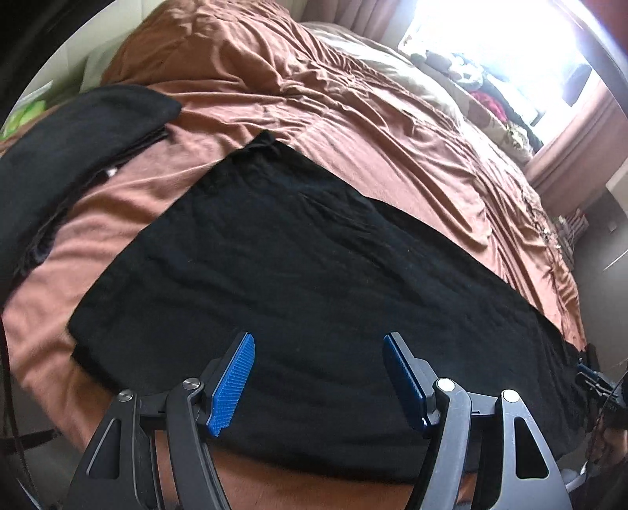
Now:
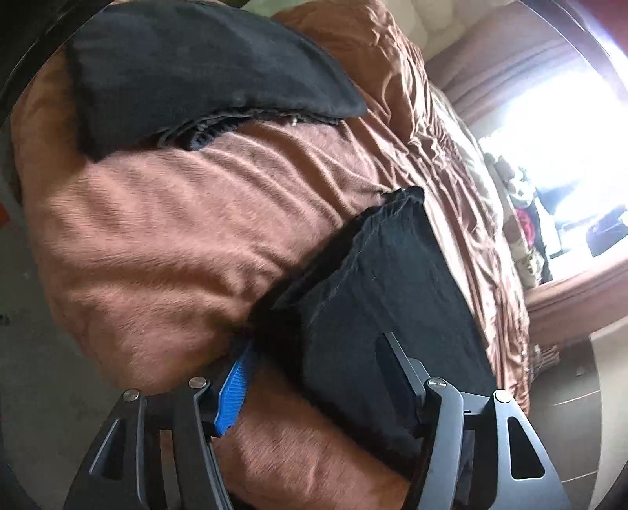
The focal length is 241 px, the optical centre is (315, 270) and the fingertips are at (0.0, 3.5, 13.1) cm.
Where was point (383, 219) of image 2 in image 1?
[197, 197]
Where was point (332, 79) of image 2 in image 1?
[128, 110]
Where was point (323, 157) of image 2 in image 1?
[135, 185]
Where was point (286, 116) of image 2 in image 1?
[97, 177]
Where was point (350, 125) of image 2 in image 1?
[181, 124]
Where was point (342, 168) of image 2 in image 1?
[159, 179]
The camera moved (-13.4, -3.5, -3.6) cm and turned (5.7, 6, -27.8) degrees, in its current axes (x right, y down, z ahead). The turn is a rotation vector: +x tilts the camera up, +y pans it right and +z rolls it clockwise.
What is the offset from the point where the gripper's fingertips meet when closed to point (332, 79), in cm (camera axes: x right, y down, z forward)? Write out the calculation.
Same point in image 1: (128, 110)
Lens distortion: too large to triangulate
Estimated depth ≈ 19.6 cm
Right of the camera ≈ 1.7 cm
Down from the camera ≈ -20.3 cm
Offset = (right, down, depth) - fingertips = (1.7, -20.3, 19.6) - (0.0, 3.5, 13.1) = (1.7, -23.8, 6.5) cm
Between the fingers? no
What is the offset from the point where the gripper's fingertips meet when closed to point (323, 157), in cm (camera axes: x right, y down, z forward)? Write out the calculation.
Same point in image 1: (135, 185)
Lens distortion: too large to triangulate
Estimated depth ≈ 19.3 cm
Right of the camera ≈ 0.7 cm
Down from the camera ≈ -9.8 cm
Offset = (right, down, depth) - fingertips = (0.7, -9.8, 19.3) - (0.0, 3.5, 13.1) = (0.7, -13.3, 6.2) cm
Between the fingers? no
